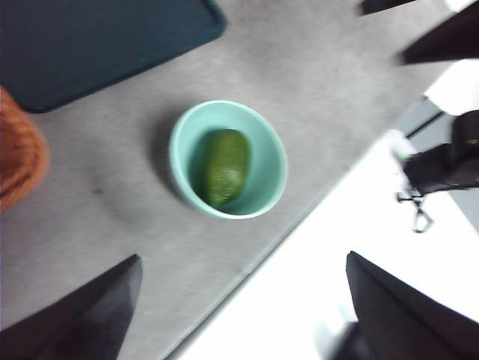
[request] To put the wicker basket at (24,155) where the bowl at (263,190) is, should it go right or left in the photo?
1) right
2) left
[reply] 1)
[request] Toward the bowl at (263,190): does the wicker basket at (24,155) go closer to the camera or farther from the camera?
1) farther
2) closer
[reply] 1)
